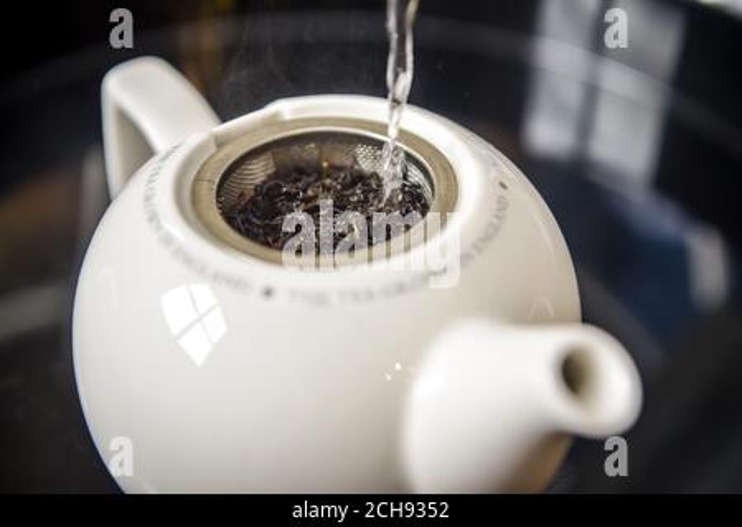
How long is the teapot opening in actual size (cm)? 7.5 centimeters
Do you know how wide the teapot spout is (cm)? 4.4 centimeters
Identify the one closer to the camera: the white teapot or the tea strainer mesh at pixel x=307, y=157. the white teapot
